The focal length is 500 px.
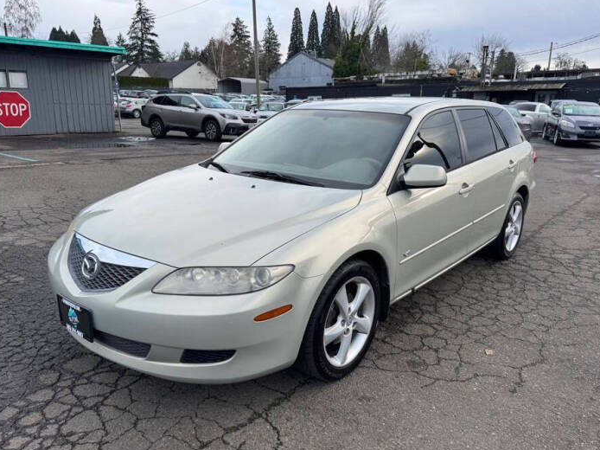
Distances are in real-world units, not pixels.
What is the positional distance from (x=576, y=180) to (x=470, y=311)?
8.24 m

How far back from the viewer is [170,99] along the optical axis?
18.5m

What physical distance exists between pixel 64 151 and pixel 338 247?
1286cm

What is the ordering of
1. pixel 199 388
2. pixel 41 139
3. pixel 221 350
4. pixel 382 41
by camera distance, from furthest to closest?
pixel 382 41 → pixel 41 139 → pixel 199 388 → pixel 221 350

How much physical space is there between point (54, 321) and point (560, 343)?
3605 millimetres

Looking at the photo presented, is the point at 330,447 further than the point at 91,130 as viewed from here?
No

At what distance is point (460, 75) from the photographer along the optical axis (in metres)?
50.7

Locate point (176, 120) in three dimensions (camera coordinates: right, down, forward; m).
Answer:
(-4.48, -3.80, 18.16)

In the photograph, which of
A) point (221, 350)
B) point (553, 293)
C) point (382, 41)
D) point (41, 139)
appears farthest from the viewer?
point (382, 41)

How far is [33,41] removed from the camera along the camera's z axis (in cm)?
1674

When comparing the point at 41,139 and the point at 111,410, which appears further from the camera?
the point at 41,139

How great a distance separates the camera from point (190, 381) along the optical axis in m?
2.39

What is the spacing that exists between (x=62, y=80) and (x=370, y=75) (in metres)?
39.2

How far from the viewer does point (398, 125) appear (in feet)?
11.8

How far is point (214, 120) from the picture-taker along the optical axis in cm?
1735

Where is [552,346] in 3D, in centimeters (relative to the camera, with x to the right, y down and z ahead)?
(174, 84, 337)

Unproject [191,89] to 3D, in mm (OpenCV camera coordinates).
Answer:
(-15303, -19110, 70357)

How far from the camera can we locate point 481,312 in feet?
12.8

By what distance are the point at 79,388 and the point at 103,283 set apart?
714mm

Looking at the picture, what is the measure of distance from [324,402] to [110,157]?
1133 cm

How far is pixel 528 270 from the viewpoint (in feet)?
16.0

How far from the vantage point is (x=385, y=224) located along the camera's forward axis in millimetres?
3030

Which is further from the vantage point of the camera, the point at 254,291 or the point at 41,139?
the point at 41,139
